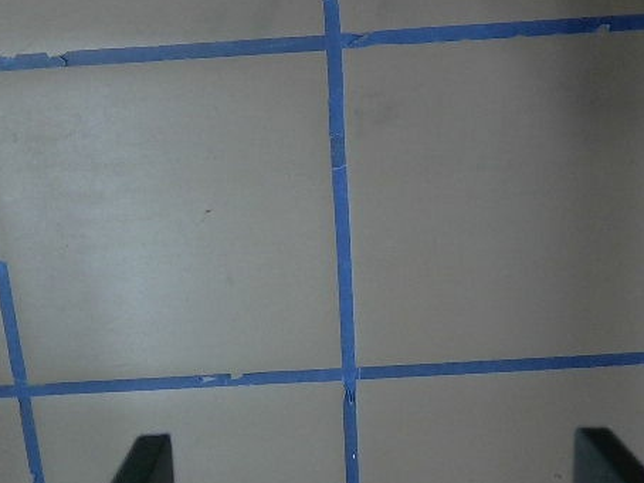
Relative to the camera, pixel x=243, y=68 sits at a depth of 431 mm.
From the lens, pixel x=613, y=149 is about 446 mm away.
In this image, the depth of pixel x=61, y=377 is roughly 495 mm.
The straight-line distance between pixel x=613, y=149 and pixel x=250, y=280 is 266 mm.
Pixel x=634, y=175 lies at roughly 451 mm from the camera.
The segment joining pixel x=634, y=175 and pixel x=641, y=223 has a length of 35 mm.
